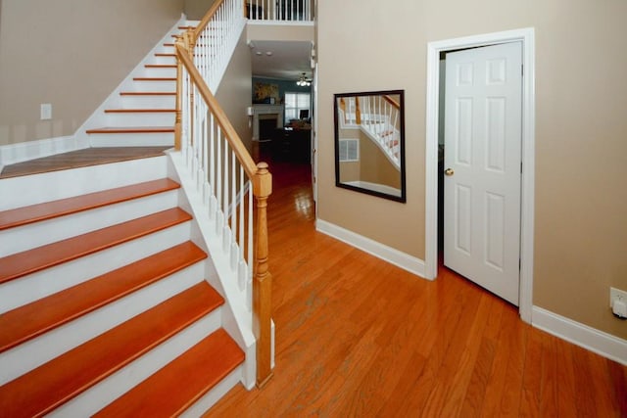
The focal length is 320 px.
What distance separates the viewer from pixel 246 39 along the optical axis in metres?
5.81

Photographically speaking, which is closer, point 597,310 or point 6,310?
point 6,310

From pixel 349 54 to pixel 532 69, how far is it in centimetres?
181

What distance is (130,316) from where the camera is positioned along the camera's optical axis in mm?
1616

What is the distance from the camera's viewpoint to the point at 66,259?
151 centimetres

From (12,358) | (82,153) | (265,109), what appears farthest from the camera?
(265,109)

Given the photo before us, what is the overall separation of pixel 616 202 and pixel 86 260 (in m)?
2.90

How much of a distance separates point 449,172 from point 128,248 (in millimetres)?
2544

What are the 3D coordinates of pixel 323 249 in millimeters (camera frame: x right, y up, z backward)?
(113, -442, -3529)

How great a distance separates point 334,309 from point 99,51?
3.49 metres

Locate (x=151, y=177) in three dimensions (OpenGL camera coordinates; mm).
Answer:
(-1196, 231, -2367)

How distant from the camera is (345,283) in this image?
9.20ft

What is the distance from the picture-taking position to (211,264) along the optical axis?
1893mm

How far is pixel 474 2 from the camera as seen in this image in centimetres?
235

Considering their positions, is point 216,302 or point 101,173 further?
point 101,173

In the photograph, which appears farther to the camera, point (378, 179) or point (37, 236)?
point (378, 179)

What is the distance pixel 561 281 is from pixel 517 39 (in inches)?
64.5

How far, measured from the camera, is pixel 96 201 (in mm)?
1890

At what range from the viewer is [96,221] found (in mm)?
1847

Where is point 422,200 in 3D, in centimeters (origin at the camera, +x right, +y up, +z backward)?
(98, 8, -288)

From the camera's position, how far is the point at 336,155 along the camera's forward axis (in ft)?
12.1

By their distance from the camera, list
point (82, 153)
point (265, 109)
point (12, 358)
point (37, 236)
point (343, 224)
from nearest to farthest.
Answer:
point (12, 358) → point (37, 236) → point (82, 153) → point (343, 224) → point (265, 109)

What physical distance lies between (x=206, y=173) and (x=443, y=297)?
205cm
